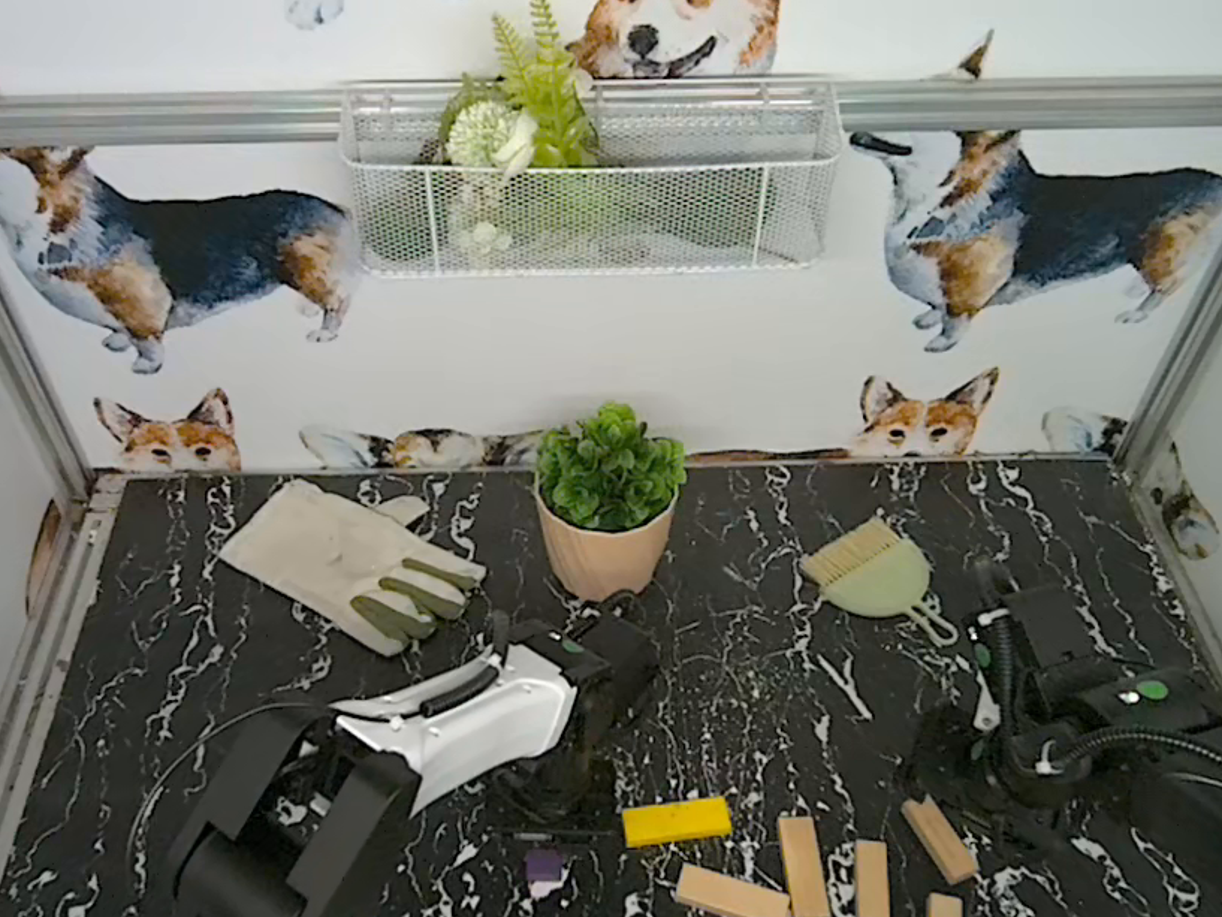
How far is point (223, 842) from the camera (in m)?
0.550
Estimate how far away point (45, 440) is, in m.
1.184
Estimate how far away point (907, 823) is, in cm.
96.3
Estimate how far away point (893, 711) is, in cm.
104.6
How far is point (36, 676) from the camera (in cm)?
109.9
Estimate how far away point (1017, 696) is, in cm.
65.5
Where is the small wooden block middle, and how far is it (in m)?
(871, 860), 0.935 m
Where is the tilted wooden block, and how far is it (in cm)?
(765, 904), 91.3 cm
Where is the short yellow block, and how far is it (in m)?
(663, 823), 0.957 m
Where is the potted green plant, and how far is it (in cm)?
(606, 486), 103.4 cm
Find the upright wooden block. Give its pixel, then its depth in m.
(806, 880), 0.923 m
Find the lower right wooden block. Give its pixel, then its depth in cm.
(947, 913), 90.8 cm
